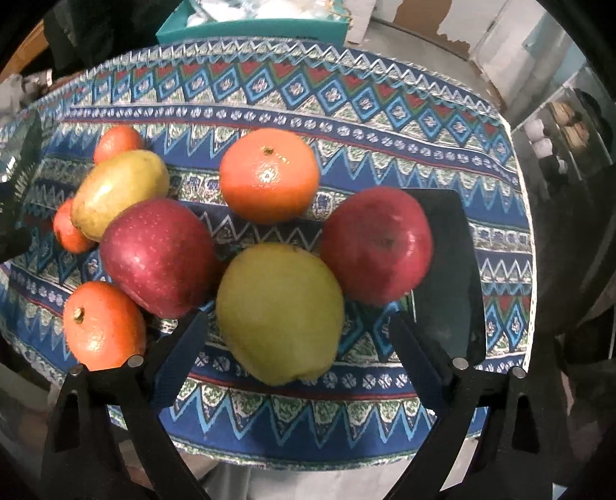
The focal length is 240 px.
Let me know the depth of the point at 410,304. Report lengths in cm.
16.2 cm
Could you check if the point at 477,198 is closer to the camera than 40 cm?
yes
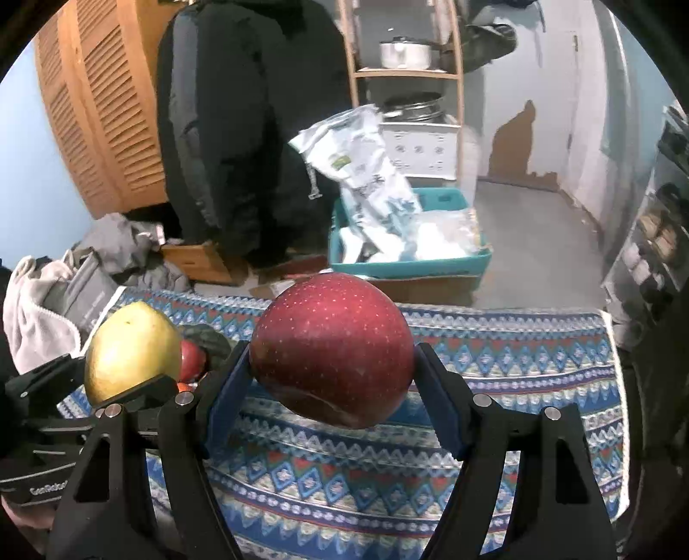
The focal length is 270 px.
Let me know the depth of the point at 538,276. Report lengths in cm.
84.5 cm
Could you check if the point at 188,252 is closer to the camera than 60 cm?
no
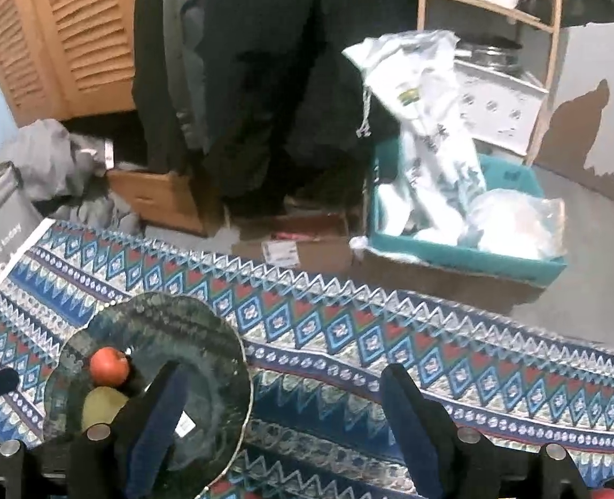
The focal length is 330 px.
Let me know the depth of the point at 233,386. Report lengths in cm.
27.6 cm
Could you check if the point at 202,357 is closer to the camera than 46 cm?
yes
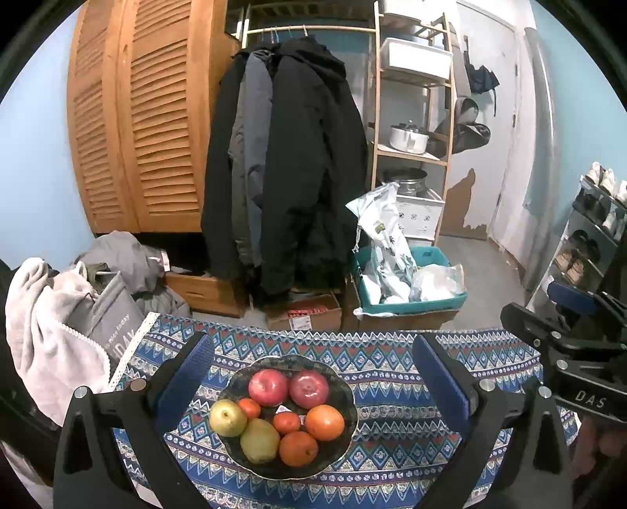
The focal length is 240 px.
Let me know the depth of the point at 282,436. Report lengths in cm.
32.2 cm
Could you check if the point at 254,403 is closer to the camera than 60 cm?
yes
